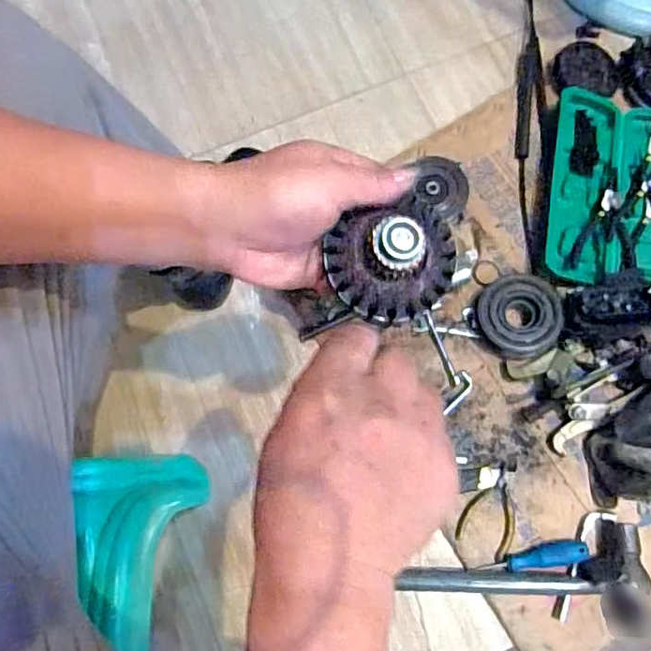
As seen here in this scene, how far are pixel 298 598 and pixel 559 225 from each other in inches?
28.39

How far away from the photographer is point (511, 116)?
0.896 m

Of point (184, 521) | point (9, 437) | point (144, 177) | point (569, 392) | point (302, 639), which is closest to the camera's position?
point (302, 639)

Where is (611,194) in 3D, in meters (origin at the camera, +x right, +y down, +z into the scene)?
(0.408, -0.187, 0.819)

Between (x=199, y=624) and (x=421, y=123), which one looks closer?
(x=199, y=624)

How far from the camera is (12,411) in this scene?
1.354 feet

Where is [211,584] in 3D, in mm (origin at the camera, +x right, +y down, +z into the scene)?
(-144, 328, 736)

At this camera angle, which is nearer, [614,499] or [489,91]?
[614,499]

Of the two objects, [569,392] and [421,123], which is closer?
[569,392]

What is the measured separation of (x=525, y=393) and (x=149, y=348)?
52.6 centimetres

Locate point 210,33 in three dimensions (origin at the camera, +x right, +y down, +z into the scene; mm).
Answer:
(-185, -474, 1002)

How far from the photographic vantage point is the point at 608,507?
2.302 ft

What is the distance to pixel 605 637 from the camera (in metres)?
0.677

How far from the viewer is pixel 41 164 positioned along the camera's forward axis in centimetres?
31.5

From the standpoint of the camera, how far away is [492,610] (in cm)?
70.0

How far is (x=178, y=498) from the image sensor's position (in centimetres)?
70.2

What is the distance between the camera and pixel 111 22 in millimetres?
998

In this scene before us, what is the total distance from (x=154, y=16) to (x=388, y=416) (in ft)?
3.260

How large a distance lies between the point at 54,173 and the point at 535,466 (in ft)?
2.118

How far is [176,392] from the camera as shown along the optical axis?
0.814 metres

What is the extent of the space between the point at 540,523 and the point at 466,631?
16.4cm

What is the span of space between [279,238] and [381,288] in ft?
0.223

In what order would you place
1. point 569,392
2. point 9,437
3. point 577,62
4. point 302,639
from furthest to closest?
point 577,62
point 569,392
point 9,437
point 302,639
